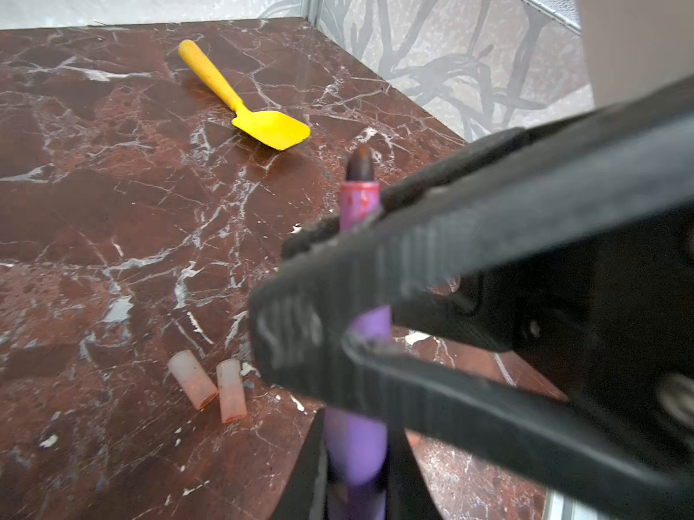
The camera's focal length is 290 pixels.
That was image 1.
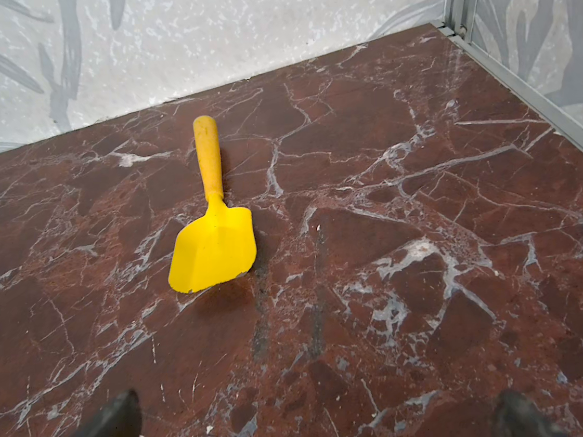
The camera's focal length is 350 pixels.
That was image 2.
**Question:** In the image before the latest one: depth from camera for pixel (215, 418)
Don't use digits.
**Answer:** twenty centimetres

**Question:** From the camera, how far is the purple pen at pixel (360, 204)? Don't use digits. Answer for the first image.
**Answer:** six centimetres

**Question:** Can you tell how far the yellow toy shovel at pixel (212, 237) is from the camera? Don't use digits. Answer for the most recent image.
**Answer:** thirty-one centimetres

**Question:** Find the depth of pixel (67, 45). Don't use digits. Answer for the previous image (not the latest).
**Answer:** thirty-six centimetres

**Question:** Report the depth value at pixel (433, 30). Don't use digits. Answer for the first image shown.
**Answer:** fifty-six centimetres

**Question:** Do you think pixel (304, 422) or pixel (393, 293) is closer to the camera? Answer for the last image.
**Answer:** pixel (304, 422)

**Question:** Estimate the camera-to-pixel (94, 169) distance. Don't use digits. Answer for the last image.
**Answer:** forty-three centimetres

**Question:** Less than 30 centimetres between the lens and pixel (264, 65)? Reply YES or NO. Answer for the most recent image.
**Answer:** NO

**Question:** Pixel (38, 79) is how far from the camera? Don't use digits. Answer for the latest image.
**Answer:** forty-eight centimetres

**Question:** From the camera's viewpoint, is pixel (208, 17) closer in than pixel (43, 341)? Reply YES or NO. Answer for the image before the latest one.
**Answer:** NO

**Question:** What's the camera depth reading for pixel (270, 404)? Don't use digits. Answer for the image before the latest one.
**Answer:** twenty-one centimetres

